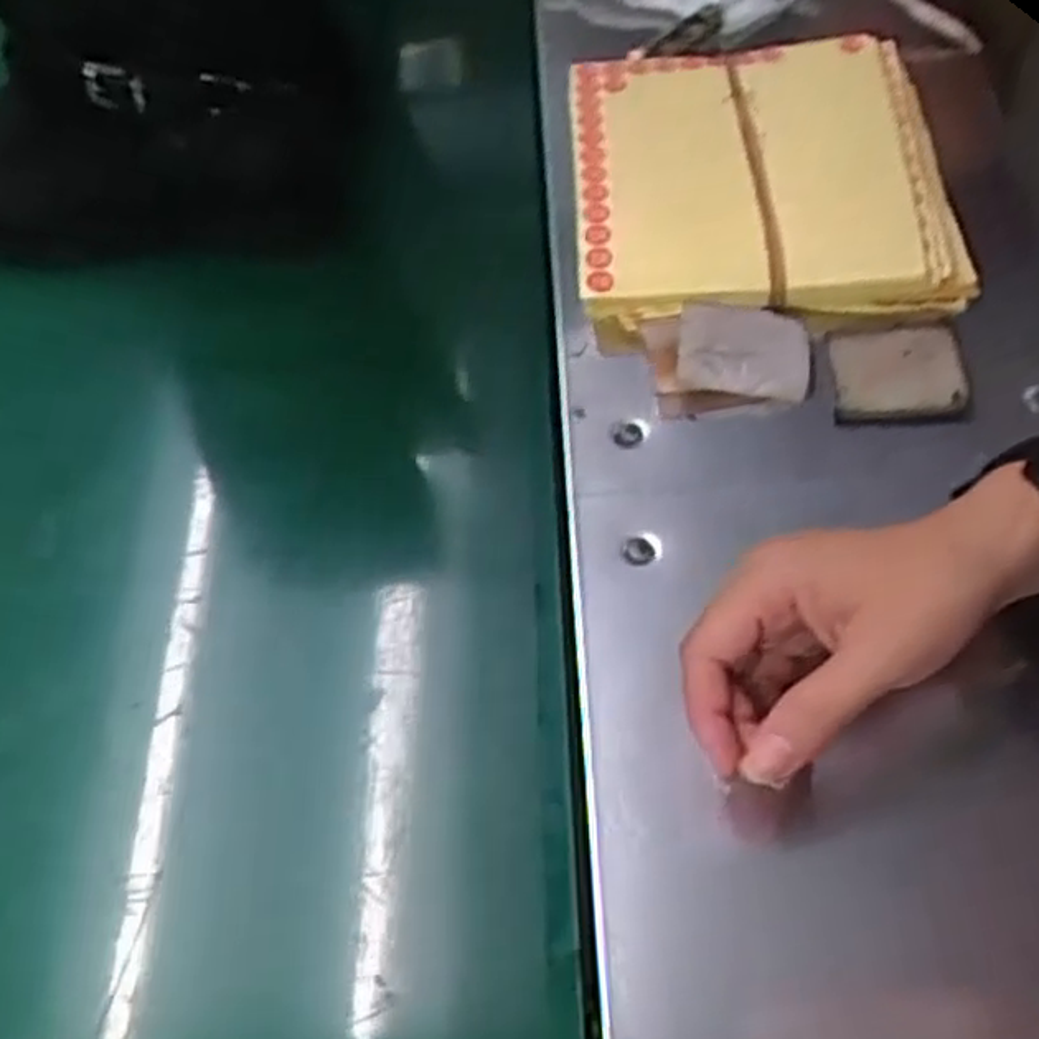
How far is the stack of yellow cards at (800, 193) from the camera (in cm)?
56.5
